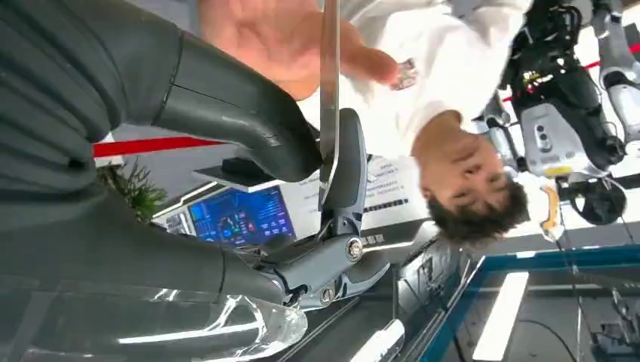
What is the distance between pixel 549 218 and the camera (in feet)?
5.166

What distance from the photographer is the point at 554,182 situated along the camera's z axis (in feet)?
5.112

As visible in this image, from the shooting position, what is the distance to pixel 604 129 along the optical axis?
1367 millimetres
